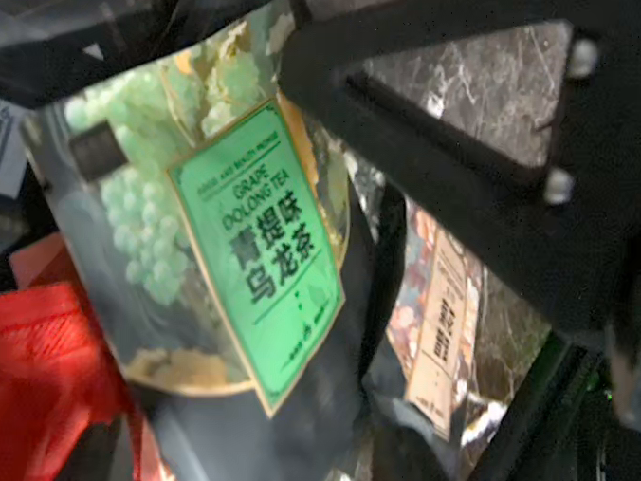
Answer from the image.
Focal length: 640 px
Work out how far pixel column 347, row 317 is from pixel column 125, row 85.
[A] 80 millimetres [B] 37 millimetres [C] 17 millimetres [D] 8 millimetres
[A]
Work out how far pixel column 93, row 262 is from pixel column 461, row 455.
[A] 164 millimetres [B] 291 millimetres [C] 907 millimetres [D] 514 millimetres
[A]
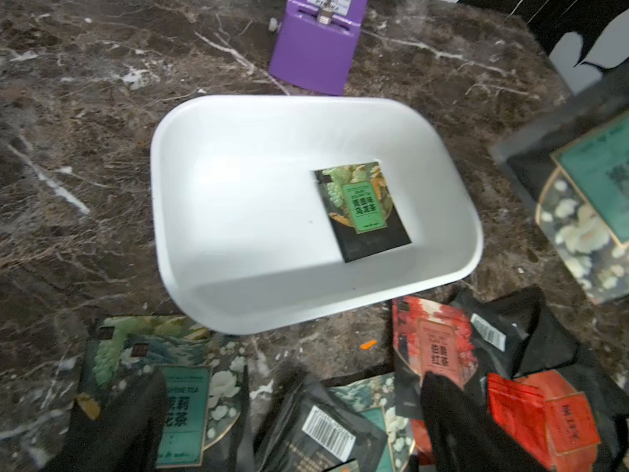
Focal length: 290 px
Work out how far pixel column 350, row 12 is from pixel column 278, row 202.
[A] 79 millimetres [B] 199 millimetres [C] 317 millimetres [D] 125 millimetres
[B]
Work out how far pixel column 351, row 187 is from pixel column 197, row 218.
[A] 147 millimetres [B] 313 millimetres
[A]
